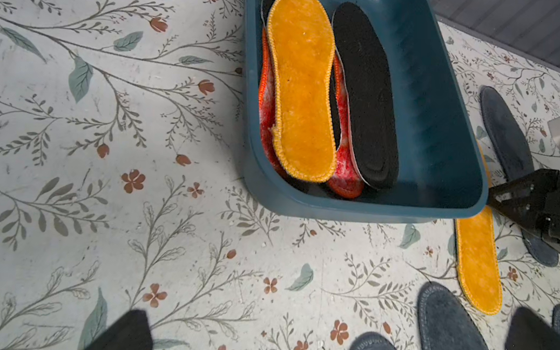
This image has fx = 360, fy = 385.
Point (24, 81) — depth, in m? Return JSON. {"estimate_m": 0.287}
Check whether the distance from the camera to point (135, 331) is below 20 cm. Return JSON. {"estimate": true}
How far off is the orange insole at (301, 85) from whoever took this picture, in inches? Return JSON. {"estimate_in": 13.3}
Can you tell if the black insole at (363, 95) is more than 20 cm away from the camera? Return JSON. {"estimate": true}
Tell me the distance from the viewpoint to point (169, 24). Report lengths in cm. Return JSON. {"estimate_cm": 35.3}
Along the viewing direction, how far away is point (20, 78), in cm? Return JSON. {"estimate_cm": 28.8}
